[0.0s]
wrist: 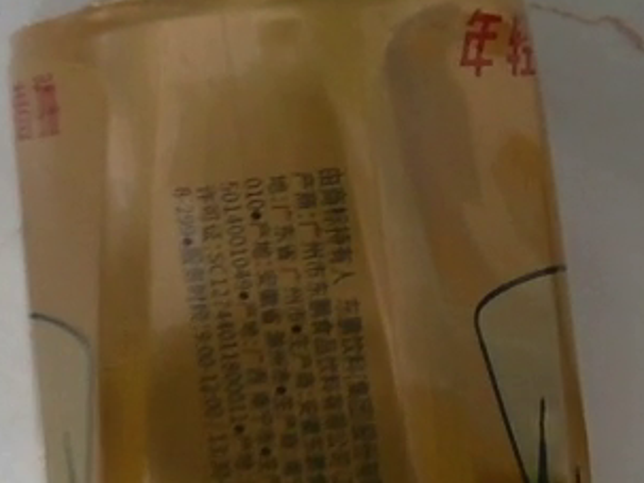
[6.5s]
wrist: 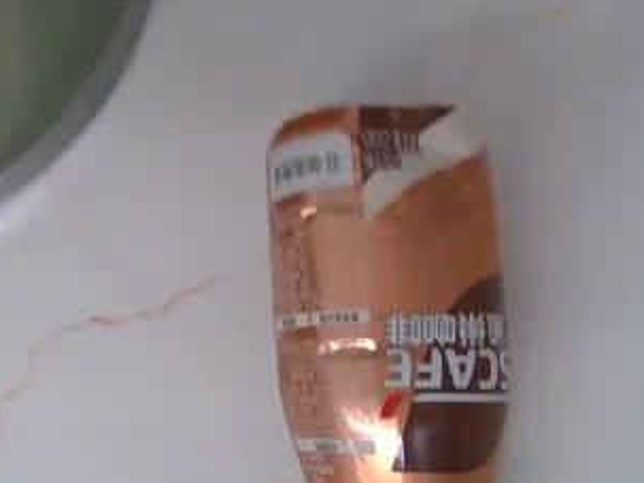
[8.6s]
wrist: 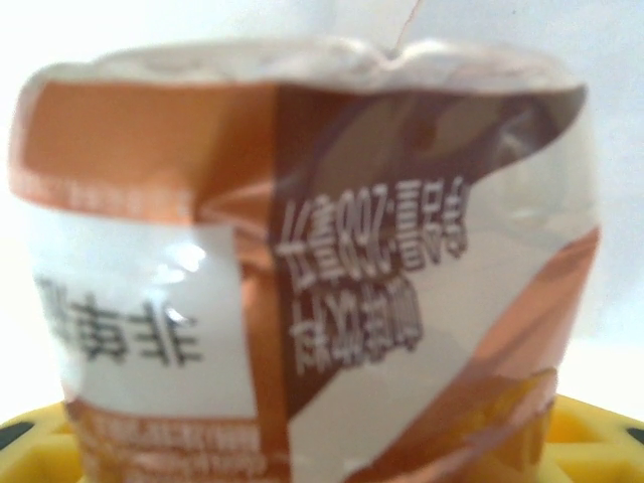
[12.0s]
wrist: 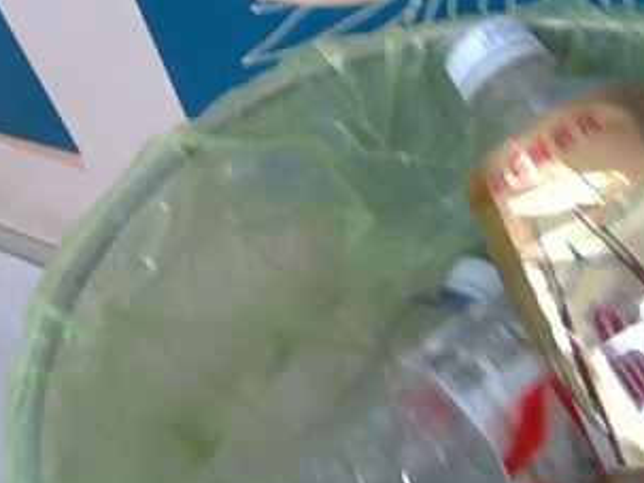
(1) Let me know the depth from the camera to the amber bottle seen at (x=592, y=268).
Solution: 247 mm
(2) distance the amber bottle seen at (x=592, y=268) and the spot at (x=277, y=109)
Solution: 124 mm
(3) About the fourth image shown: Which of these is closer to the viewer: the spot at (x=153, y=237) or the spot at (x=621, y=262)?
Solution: the spot at (x=621, y=262)
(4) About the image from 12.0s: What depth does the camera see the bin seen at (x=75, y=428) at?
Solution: 253 mm
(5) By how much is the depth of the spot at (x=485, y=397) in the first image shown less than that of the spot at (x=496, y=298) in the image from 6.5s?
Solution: 126 mm
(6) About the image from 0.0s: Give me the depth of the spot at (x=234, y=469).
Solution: 83 mm
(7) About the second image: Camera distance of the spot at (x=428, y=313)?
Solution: 202 mm
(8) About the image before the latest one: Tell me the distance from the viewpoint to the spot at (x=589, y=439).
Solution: 60 mm
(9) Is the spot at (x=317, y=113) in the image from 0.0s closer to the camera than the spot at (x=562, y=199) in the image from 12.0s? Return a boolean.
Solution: true
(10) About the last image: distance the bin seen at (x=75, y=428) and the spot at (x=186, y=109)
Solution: 252 mm
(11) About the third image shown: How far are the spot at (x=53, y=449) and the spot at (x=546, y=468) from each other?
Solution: 71 mm
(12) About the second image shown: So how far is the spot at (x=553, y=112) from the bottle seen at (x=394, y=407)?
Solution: 117 mm
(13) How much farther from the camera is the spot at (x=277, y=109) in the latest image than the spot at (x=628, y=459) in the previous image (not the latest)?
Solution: 254 mm
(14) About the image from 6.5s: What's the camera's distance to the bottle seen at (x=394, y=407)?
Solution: 198 mm
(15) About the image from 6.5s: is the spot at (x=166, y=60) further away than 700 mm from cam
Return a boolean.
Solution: false
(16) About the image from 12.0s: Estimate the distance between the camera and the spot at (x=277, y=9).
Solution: 375 mm
